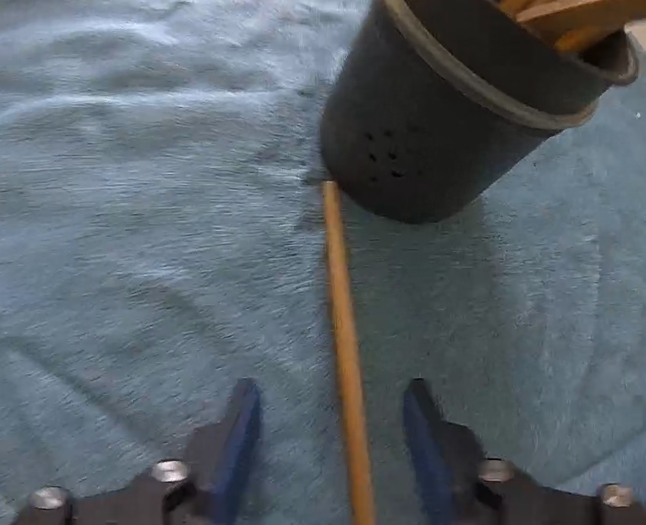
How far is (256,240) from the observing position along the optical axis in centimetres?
14.9

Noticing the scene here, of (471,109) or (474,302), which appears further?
(474,302)

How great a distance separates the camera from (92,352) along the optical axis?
0.398 feet

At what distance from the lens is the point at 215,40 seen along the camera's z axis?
0.585 ft

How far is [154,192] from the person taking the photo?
146 mm

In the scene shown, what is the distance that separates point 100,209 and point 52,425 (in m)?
0.078

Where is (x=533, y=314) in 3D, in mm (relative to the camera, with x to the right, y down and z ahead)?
(92, 22, 166)

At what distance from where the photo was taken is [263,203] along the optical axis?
0.506 ft

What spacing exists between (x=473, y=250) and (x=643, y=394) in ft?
0.427

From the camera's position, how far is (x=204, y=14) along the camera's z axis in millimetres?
184

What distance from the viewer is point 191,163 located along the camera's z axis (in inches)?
6.03

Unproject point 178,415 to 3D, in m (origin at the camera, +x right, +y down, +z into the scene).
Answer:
(-0.046, 0.048, 0.122)

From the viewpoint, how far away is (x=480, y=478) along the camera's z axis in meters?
0.074

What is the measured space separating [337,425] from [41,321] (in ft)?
0.354

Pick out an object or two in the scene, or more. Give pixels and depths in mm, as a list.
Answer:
- dark holder (467, 98): 98 mm
- chopstick (350, 394): 133 mm

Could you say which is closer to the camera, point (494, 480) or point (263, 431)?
point (494, 480)

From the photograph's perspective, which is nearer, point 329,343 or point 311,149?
point 329,343

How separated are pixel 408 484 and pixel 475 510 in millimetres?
69
